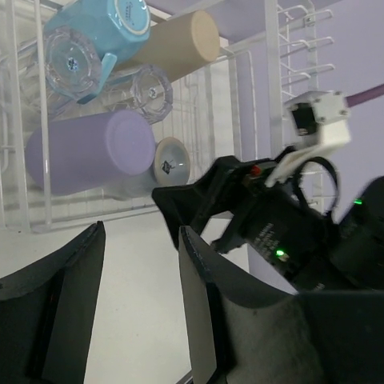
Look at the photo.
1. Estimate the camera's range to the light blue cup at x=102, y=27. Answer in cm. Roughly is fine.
around 30 cm
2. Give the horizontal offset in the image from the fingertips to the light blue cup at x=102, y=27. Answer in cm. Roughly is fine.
left by 5 cm
